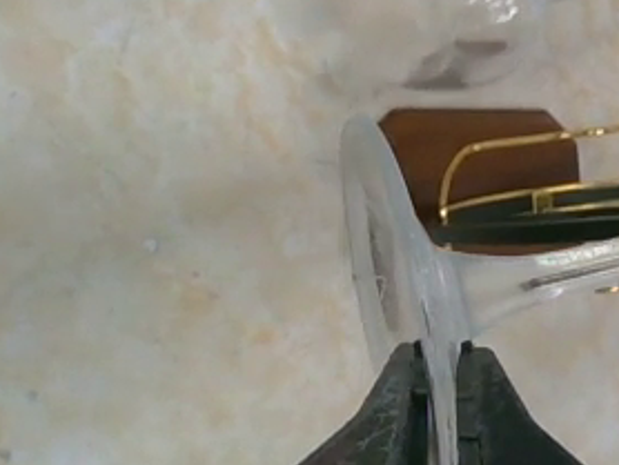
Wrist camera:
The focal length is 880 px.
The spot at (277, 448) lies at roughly 513 millimeters from the camera.
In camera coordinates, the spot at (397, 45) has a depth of 560 millimeters.
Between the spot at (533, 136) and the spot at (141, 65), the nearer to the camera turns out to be the spot at (141, 65).
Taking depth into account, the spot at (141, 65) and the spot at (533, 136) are 295 millimeters apart.
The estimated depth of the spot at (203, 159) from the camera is 485 millimeters.
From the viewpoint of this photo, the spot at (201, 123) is 484 millimeters away.
